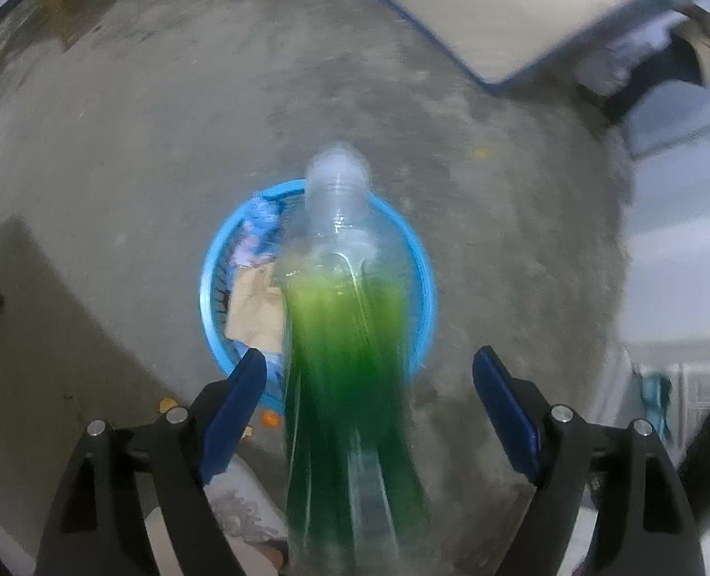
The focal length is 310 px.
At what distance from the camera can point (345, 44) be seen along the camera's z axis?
585 millimetres

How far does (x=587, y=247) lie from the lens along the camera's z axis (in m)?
0.857

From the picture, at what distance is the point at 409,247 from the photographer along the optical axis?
33.6cm

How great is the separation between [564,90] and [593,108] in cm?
36.1

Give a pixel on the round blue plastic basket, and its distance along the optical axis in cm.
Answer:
(423, 274), 33.3 cm

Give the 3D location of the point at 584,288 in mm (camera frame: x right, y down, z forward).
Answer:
(749, 10, 825)

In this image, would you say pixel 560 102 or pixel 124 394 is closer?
pixel 124 394

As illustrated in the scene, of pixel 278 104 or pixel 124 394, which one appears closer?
pixel 124 394

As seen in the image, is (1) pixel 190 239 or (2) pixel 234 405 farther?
(1) pixel 190 239

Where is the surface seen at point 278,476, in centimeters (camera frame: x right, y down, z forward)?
(-13.6, 32.7, 45.9)

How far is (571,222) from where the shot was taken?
2.729 feet

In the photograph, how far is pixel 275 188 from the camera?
290mm

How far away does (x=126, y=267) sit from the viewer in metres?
0.402

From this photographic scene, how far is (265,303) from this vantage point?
292 mm

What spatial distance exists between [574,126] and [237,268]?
4.678ft

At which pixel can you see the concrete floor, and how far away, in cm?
[497,264], 67.0 cm

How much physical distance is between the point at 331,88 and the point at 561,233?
30.27 inches

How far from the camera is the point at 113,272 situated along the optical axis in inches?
15.48

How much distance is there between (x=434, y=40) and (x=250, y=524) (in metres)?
1.230
